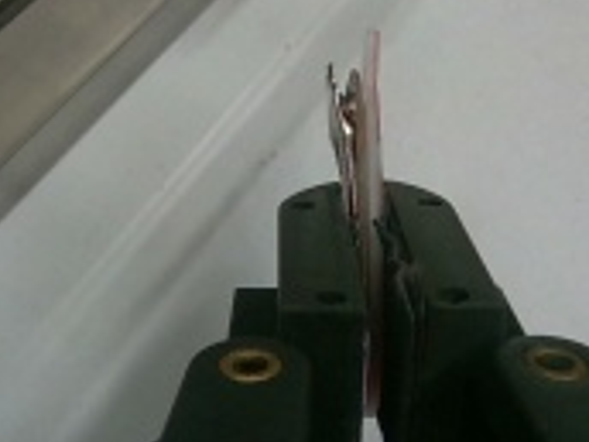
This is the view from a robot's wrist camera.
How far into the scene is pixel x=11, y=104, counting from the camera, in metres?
about 0.118 m
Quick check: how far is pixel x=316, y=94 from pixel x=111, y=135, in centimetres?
about 4.9 cm
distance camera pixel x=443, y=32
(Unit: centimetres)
about 18.7 cm
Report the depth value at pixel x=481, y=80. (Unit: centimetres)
about 18.1 cm
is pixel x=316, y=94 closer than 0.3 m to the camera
yes
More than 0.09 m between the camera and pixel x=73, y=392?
yes
